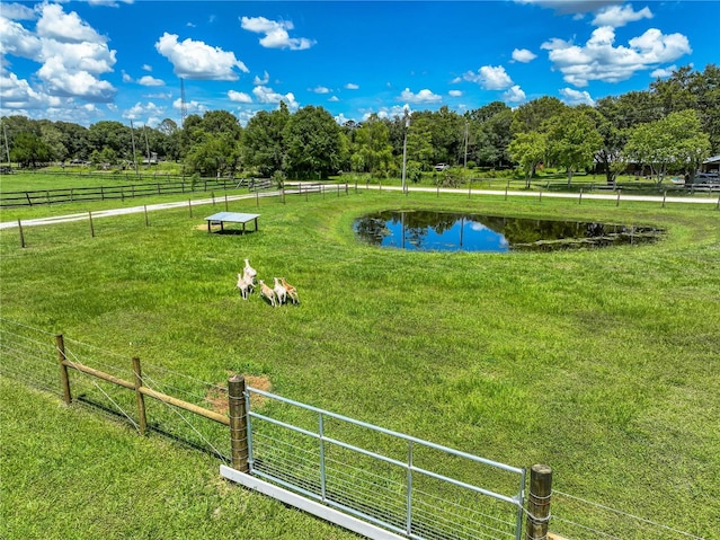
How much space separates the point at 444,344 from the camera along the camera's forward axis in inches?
322

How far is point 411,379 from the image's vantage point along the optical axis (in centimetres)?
693

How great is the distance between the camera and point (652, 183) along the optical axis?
47.7m

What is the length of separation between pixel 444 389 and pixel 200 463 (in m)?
3.43

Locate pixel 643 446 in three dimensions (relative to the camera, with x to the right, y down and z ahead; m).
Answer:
(3.38, 2.10, 5.35)

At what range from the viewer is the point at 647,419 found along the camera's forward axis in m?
5.86

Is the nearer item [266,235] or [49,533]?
[49,533]

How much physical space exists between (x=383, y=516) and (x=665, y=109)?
59.3m

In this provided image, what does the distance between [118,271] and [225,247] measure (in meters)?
3.93

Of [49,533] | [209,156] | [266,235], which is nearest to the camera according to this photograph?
[49,533]

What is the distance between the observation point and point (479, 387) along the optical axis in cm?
663

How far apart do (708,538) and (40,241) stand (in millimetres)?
20120

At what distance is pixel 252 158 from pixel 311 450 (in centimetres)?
5426

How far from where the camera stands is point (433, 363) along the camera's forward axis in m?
7.46

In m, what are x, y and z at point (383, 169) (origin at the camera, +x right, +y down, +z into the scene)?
(3.09, -13.08, 58.65)

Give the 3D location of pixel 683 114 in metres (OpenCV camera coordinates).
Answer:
(26.43, -12.71, 36.71)

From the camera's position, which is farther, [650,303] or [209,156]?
[209,156]

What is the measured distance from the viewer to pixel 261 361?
24.7ft

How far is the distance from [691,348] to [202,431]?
8.23 metres

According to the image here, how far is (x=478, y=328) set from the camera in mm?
8903

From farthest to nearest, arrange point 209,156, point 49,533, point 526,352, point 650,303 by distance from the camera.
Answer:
1. point 209,156
2. point 650,303
3. point 526,352
4. point 49,533

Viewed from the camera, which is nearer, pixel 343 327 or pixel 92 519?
pixel 92 519

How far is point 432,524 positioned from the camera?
14.0 feet
